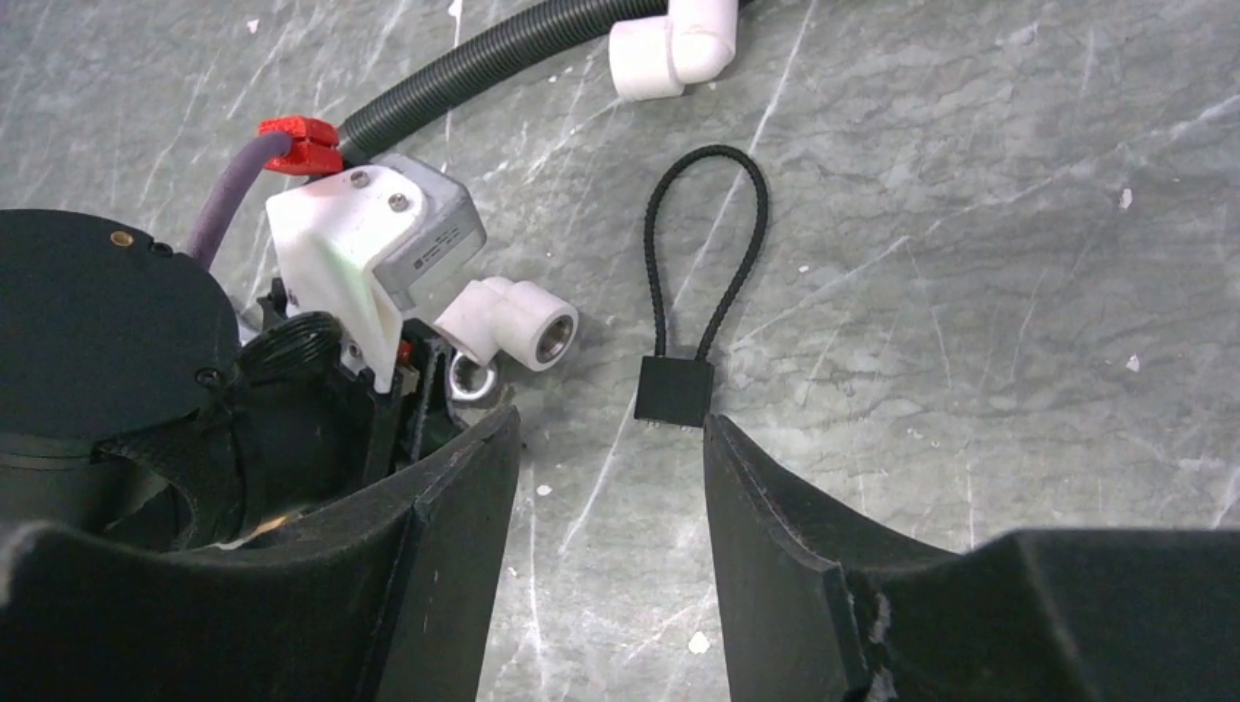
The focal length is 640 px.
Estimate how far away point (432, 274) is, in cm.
20.2
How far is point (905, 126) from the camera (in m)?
0.287
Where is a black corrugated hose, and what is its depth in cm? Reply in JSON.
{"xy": [522, 43], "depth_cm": 34.4}
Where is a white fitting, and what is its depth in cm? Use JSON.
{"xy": [505, 318], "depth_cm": 30.8}
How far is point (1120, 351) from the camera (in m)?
0.250
